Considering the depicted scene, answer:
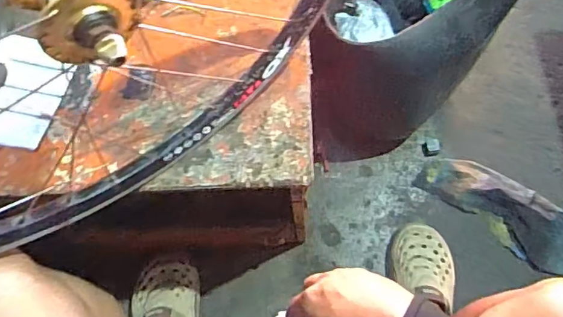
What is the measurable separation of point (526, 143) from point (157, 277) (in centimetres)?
85.7

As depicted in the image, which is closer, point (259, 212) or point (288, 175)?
point (288, 175)

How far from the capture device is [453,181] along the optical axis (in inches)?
40.49

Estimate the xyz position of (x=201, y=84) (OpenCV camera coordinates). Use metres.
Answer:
(-0.099, -0.094, 0.615)

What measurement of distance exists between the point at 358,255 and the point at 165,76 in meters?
0.59

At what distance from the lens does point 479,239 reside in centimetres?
102.0

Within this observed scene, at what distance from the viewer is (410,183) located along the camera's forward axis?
1.05 metres

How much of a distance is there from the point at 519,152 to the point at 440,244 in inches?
12.86

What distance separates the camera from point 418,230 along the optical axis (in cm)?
96.3

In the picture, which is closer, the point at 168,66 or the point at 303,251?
the point at 168,66

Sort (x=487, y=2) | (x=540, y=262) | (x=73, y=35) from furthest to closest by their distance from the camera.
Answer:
1. (x=540, y=262)
2. (x=487, y=2)
3. (x=73, y=35)

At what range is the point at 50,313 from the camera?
1.684 ft

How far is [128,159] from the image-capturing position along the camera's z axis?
23.06 inches

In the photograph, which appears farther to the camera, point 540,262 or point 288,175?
point 540,262

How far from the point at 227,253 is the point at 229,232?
0.142 ft

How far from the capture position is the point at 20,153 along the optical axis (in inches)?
23.66

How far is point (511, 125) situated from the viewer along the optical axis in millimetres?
1096

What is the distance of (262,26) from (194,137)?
0.18 m

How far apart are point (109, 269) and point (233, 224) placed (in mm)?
261

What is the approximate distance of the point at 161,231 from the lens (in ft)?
3.43

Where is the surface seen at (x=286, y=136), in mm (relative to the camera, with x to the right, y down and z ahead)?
(8, -28, 589)

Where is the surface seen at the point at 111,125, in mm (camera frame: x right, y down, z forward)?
(-204, -41, 605)

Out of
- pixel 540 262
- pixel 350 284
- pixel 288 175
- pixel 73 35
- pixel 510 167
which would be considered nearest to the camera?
pixel 73 35
